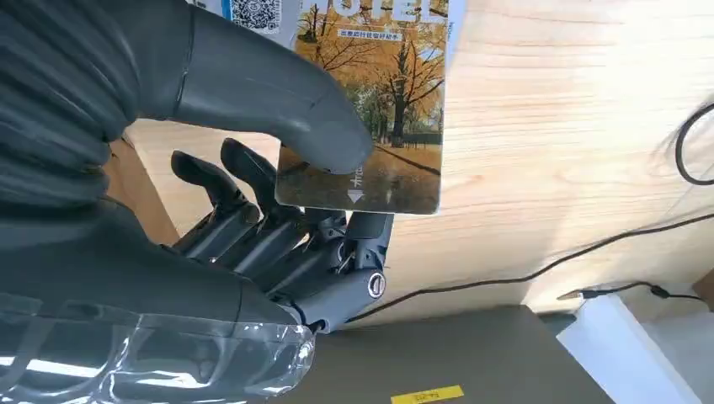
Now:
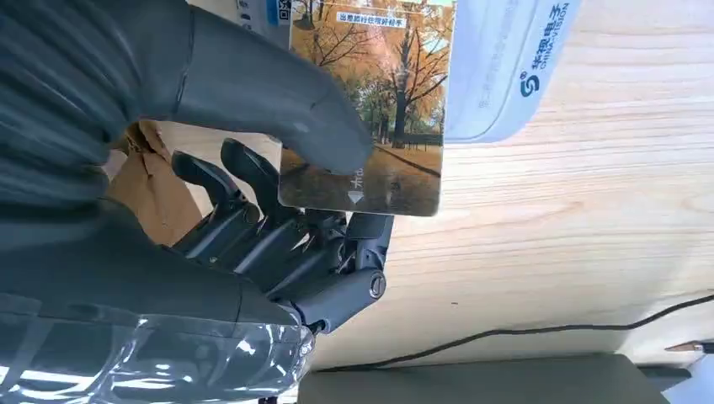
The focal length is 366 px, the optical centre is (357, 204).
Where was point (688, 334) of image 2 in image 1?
[572, 284]
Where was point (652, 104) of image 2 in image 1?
[522, 98]
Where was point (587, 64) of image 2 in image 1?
[473, 67]
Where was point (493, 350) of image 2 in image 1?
[423, 308]
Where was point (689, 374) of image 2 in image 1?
[574, 318]
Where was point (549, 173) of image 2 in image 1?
[454, 152]
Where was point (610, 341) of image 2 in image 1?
[516, 293]
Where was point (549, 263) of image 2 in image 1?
[461, 227]
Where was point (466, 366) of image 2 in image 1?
[400, 325]
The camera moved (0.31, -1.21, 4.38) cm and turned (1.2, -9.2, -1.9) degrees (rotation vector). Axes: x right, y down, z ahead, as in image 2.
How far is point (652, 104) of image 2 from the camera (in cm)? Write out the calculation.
Same point in image 1: (522, 98)
Lens distortion: small
With the camera's turn undone = (522, 98) rotated by (-1.2, 9.2, 1.9) degrees = (601, 104)
Shift in x = 601 − 652 = -51 px
Pixels from centre = 601 − 357 = 244 px
Depth = (focal length × move right − pixels from centre × move ahead) ÷ shift = (366 × 0.31 − 244 × 4.38) ÷ (-51) = (113.46 − 1068.72) ÷ (-51) = -955.26 ÷ (-51) = 18.7 cm
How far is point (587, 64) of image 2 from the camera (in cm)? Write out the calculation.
Same point in image 1: (473, 67)
Lens distortion: small
With the camera's turn undone = (473, 67) rotated by (-1.2, 9.2, 1.9) degrees = (545, 72)
Shift in x = 545 − 587 = -42 px
Pixels from centre = 545 − 357 = 188 px
Depth = (focal length × move right − pixels from centre × move ahead) ÷ shift = (366 × 0.31 − 188 × 4.38) ÷ (-42) = (113.46 − 823.44) ÷ (-42) = -709.98 ÷ (-42) = 16.9 cm
